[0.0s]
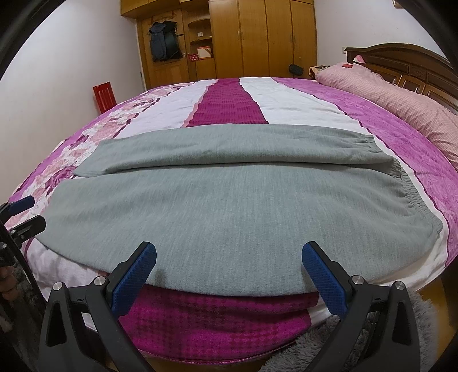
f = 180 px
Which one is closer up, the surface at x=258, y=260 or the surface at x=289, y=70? surface at x=258, y=260
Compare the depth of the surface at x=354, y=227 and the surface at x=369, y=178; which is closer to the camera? surface at x=354, y=227
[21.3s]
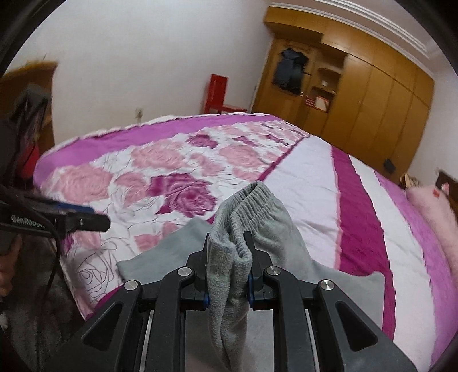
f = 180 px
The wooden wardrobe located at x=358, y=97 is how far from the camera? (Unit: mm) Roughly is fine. 1778
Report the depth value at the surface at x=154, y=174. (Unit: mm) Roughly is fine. 310
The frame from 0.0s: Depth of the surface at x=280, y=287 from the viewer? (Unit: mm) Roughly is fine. 108
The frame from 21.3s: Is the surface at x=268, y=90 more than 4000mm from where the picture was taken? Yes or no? no
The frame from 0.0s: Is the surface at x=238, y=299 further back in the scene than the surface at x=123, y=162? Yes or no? no
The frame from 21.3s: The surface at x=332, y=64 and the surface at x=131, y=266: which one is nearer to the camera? surface at x=131, y=266
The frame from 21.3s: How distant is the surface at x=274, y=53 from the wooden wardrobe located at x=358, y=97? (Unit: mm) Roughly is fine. 1843
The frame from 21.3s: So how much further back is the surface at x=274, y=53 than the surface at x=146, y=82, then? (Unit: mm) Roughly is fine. 1303
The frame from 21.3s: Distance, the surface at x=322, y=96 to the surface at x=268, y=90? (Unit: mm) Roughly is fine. 1075
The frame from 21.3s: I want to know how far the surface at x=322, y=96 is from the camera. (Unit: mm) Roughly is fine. 2320
